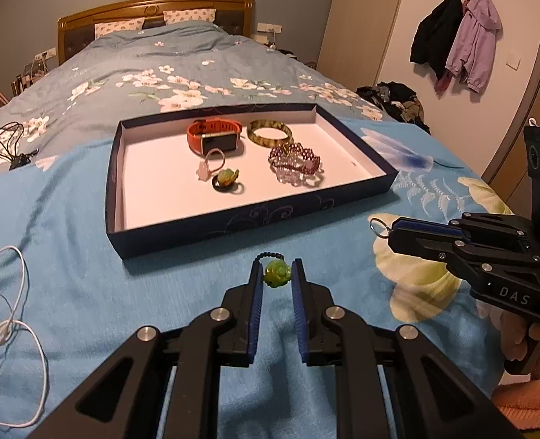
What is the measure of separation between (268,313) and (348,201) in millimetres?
146

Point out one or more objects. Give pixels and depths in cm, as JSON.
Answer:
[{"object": "green bead charm", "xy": [277, 273], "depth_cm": 12.7}]

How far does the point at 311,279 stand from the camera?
181mm

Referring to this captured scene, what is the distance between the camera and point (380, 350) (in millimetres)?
67

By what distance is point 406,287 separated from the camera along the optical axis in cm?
18.5

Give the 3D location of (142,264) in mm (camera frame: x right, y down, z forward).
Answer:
(-97, 35, 164)

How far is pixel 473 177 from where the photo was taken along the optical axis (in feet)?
1.217

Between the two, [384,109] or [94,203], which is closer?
[94,203]

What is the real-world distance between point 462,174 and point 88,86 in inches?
41.88

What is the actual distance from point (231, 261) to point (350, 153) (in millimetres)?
232

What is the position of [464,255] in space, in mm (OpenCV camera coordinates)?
(113, 23, 106)

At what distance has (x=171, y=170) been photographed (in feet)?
0.783

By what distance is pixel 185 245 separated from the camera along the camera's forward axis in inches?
7.22

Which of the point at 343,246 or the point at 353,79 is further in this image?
the point at 353,79

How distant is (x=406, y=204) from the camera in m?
0.265

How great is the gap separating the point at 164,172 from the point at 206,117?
0.357 feet

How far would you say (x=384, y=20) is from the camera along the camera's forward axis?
1.321 m

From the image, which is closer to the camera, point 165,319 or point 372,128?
point 165,319
